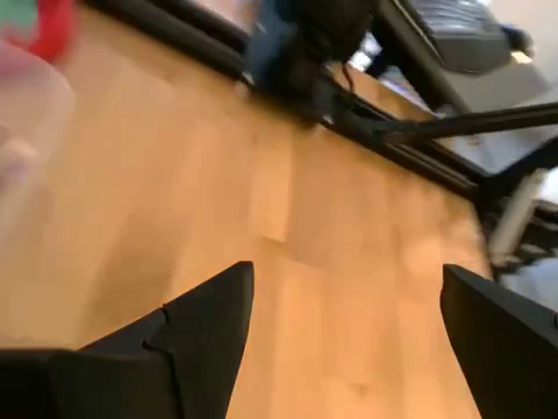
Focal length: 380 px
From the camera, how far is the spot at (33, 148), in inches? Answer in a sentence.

In camera coordinates, the spot at (33, 148) has a depth of 11.4 in.

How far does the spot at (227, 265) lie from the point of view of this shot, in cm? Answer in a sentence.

The camera is separated from the spot at (227, 265) by 32.3 cm.

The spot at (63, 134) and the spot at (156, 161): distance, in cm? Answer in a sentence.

Taking depth into account, the spot at (63, 134) and the spot at (156, 161) are 7.1 cm apart.

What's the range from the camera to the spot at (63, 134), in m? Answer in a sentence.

Looking through the camera, the spot at (63, 134) is about 0.308 m away.

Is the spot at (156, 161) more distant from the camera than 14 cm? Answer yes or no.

yes

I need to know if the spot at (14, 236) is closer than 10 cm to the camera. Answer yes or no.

no

